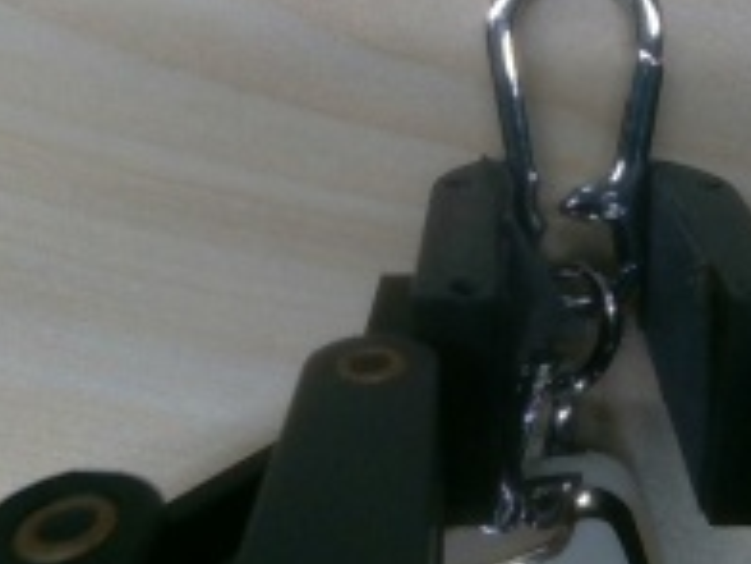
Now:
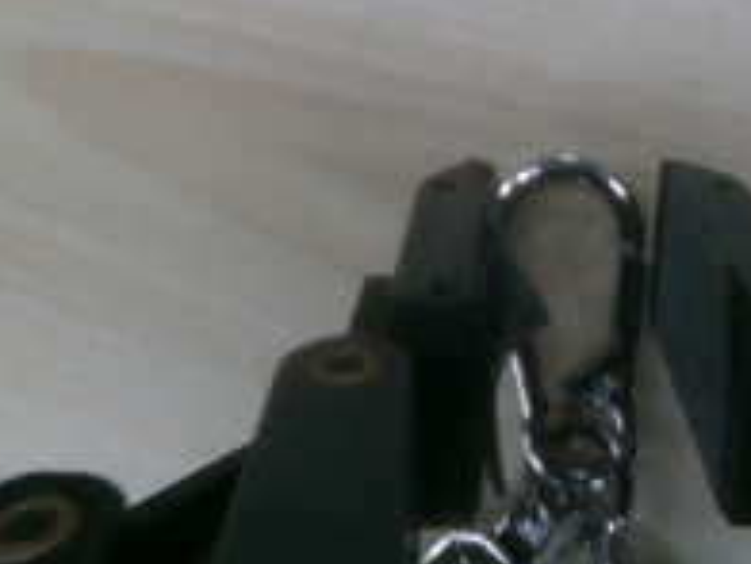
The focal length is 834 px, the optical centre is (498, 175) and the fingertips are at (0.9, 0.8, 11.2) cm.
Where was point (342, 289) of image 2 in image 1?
[264, 115]
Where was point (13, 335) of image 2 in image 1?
out of view
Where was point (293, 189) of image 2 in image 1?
[194, 12]
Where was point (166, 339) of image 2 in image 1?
[76, 199]
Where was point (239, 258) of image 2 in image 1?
[145, 98]
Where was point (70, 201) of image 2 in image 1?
out of view
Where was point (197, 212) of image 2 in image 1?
[89, 50]
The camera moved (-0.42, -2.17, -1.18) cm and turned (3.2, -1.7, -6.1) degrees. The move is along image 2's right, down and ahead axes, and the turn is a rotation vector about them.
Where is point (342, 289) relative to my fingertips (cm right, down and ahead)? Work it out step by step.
In image 1: (264, 115)
Lens distortion: small
Corrected for the turn = (264, 115) rotated by (-3.2, 1.7, 6.1) degrees = (296, 139)
Shift in y = 139 - 289 = -150 px
Pixels from centre = 139 - 175 = -36 px
Depth = (focal length * move down - pixels from centre * move ahead) / shift = (834 * (-2.17) - (-36) * (-1.18)) / (-150) = (-1809.78 - 42.48) / (-150) = -1852.26 / (-150) = 12.3 cm
Right of the camera = (x - centre x) * depth / focal length = (342 - 498) * 12.3 / 834 = -2.3 cm
Down from the camera = (y - centre y) * depth / focal length = (289 - 175) * 12.3 / 834 = 1.7 cm
From the fingertips = (right, down, depth) - fingertips = (-2.3, 1.7, 12.3) - (0.9, 0.8, 11.2) = (-3.2, 0.9, 1.1) cm
Would the fingertips close on that exact spot? maybe
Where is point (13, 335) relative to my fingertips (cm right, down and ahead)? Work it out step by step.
In image 1: out of view, so can't triangulate
Estimated depth ≈ 13.1 cm
Right of the camera = (x - centre x) * depth / focal length = (13 - 498) * 13.1 / 834 = -7.6 cm
Down from the camera = (y - centre y) * depth / focal length = (335 - 175) * 13.1 / 834 = 2.5 cm
From the fingertips = (right, down, depth) - fingertips = (-7.6, 2.5, 13.1) - (0.9, 0.8, 11.2) = (-8.5, 1.7, 1.9) cm
Would the fingertips close on that exact spot? no
